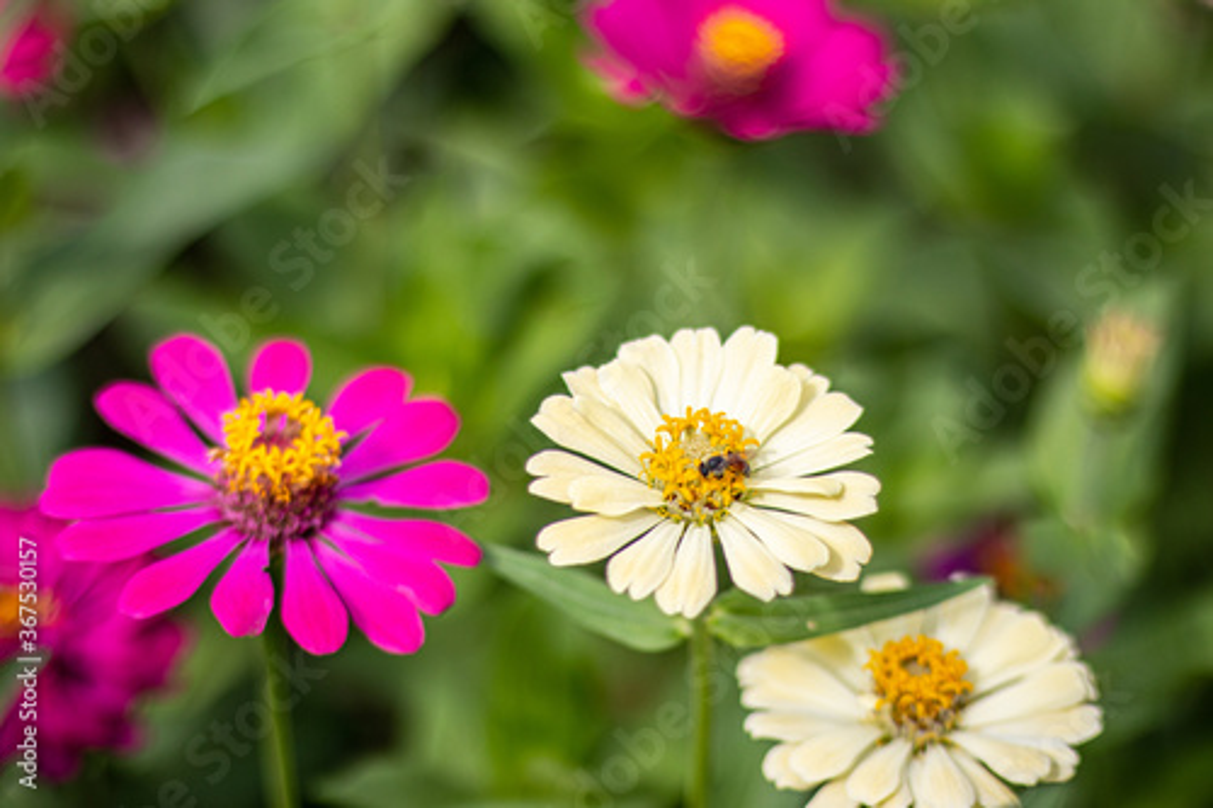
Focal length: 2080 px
For my depth test, please say which of point [1143, 656] and the pink zinnia flower at [275, 496] is the farther object.
A) point [1143, 656]
B) the pink zinnia flower at [275, 496]
=> A
Tell me the distance from the viewpoint to the magenta petal at [115, 486].
A) 0.15 m
B) 0.04 m
C) 0.07 m
D) 0.29 m
=> D
distance camera the white zinnia flower at [923, 709]
A) 0.13 m
B) 0.28 m
=> B
